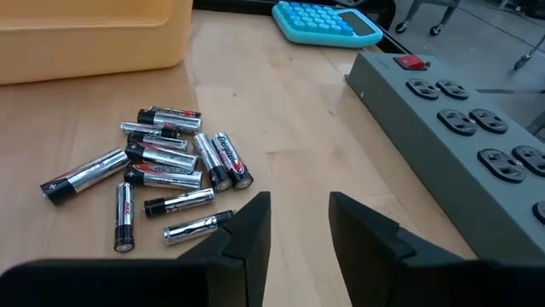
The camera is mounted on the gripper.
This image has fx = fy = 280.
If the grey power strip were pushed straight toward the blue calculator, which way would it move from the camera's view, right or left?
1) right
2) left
2
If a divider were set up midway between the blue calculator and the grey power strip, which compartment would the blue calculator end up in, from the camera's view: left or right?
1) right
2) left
2
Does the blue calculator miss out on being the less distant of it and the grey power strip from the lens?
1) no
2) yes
2
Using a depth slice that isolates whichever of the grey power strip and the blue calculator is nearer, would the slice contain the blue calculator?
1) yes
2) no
2
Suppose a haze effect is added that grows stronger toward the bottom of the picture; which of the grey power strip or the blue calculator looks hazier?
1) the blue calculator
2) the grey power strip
2
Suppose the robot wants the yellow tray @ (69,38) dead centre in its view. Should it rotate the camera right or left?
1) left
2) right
1
